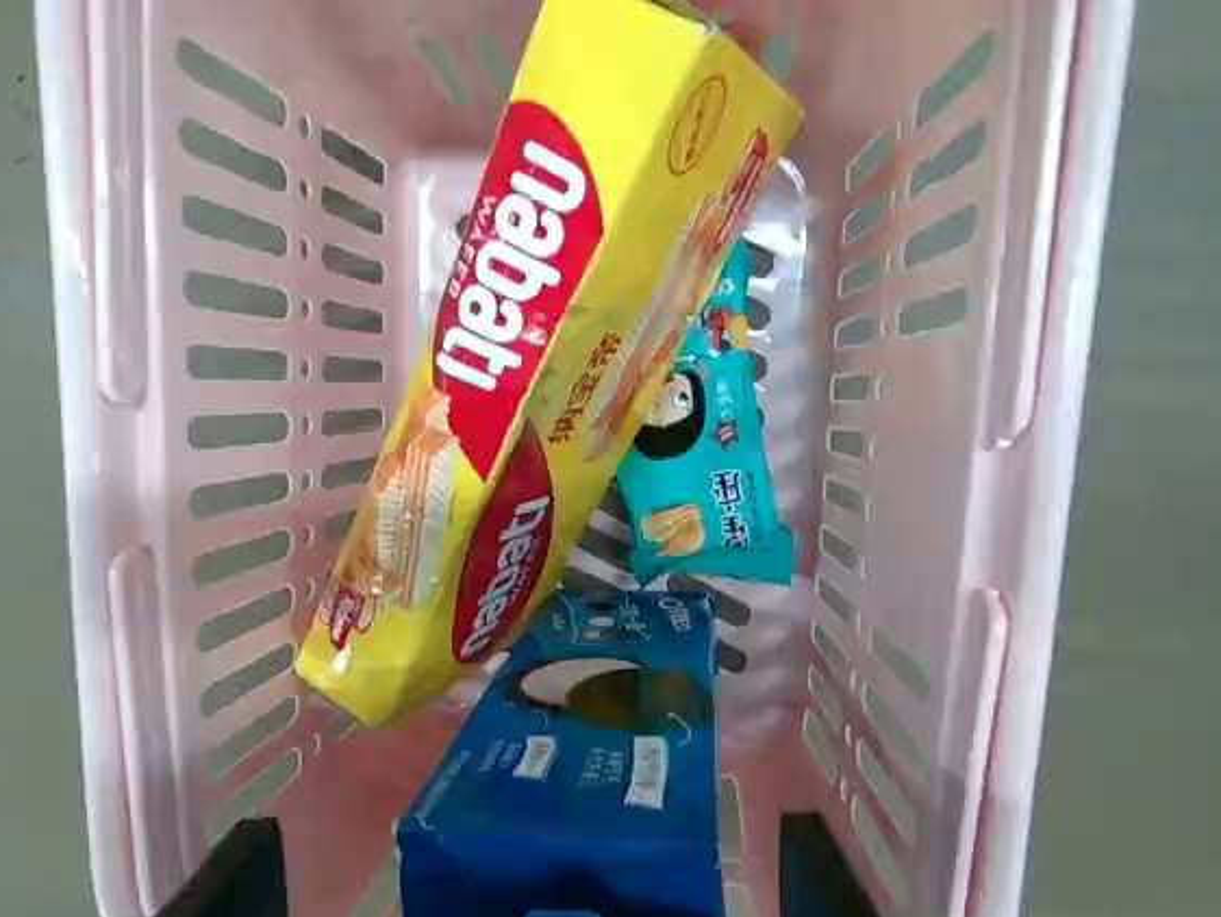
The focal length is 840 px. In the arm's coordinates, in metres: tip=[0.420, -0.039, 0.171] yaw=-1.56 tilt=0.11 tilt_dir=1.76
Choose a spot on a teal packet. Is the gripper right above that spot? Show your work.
Teal packet: at (696, 468)
Spot straight below the gripper: (538, 819)
Offset right in the picture ≈ 0.030 m
Offset up in the picture ≈ 0.056 m
Picture right, in the arm's axes = (cos(yaw), sin(yaw)) = (cos(-1.56), sin(-1.56)) = (0.011, -1.000)
Picture up, in the arm's axes = (-sin(yaw), cos(yaw)) = (1.000, 0.011)
Move = offset right × picture right + offset up × picture up = 0.030 × (0.011, -1.000) + 0.056 × (1.000, 0.011) = (0.056, -0.029) m
Goal = tip + move = (0.420, -0.039) + (0.056, -0.029) = (0.476, -0.068) m
Length of the move = √(0.056² + (-0.029)²) = 0.063 m
Lined up (within 0.02 m)? 0.063 ≥ 0.02, so no
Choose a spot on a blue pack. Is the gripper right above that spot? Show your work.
Blue pack: at (561, 863)
Spot straight below the gripper: (538, 819)
Offset right in the picture ≈ 0.005 m
Offset up in the picture ≈ -0.004 m
Picture right, in the arm's axes = (cos(yaw), sin(yaw)) = (cos(-1.56), sin(-1.56)) = (0.011, -1.000)
Picture up, in the arm's axes = (-sin(yaw), cos(yaw)) = (1.000, 0.011)
Move = offset right × picture right + offset up × picture up = 0.005 × (0.011, -1.000) + (-0.004) × (1.000, 0.011) = (-0.004, -0.005) m
Goal = tip + move = (0.420, -0.039) + (-0.004, -0.005) = (0.416, -0.044) m
Length of the move = √((-0.004)² + (-0.005)²) = 0.006 m
Lined up (within 0.02 m)? 0.006 < 0.02, so yes
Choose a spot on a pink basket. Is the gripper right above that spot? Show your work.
Pink basket: at (261, 164)
Spot straight below the gripper: (538, 819)
Offset right in the picture ≈ -0.083 m
Offset up in the picture ≈ 0.139 m
Picture right, in the arm's axes = (cos(yaw), sin(yaw)) = (cos(-1.56), sin(-1.56)) = (0.011, -1.000)
Picture up, in the arm's axes = (-sin(yaw), cos(yaw)) = (1.000, 0.011)
Move = offset right × picture right + offset up × picture up = -0.083 × (0.011, -1.000) + 0.139 × (1.000, 0.011) = (0.138, 0.085) m
Goal = tip + move = (0.420, -0.039) + (0.138, 0.085) = (0.558, 0.046) m
Length of the move = √(0.138² + 0.085²) = 0.162 m
Lined up (within 0.02 m)? 0.162 ≥ 0.02, so no
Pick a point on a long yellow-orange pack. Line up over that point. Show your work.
Long yellow-orange pack: at (642, 131)
Spot straight below the gripper: (538, 819)
Offset right in the picture ≈ 0.017 m
Offset up in the picture ≈ 0.132 m
Picture right, in the arm's axes = (cos(yaw), sin(yaw)) = (cos(-1.56), sin(-1.56)) = (0.011, -1.000)
Picture up, in the arm's axes = (-sin(yaw), cos(yaw)) = (1.000, 0.011)
Move = offset right × picture right + offset up × picture up = 0.017 × (0.011, -1.000) + 0.132 × (1.000, 0.011) = (0.132, -0.016) m
Goal = tip + move = (0.420, -0.039) + (0.132, -0.016) = (0.552, -0.055) m
Length of the move = √(0.132² + (-0.016)²) = 0.133 m
Lined up already (within 0.02 m)? 0.133 ≥ 0.02, so no
